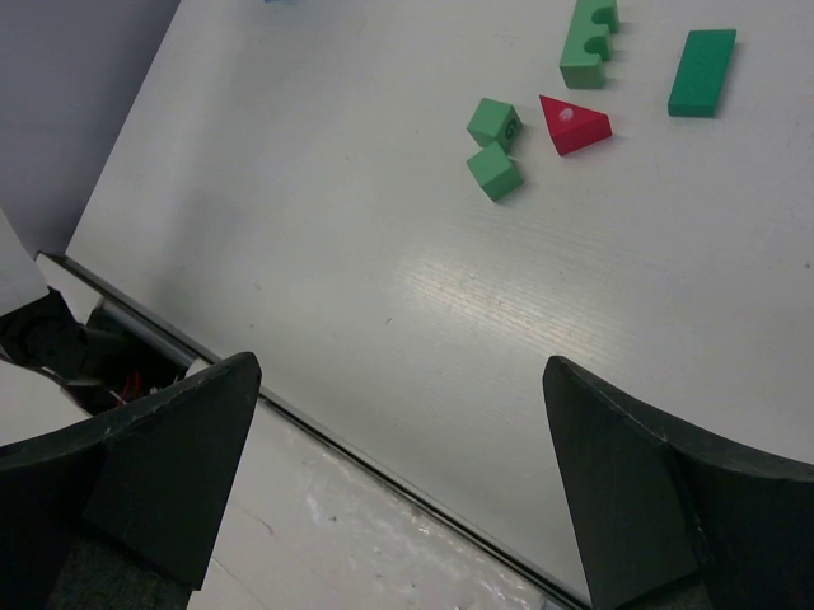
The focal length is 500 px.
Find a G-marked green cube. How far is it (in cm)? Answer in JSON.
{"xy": [496, 121], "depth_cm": 39.2}
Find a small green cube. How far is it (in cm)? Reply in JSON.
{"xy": [499, 177], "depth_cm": 38.5}
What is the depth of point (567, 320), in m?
0.360
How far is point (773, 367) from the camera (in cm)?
29.7
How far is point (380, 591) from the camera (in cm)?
37.6
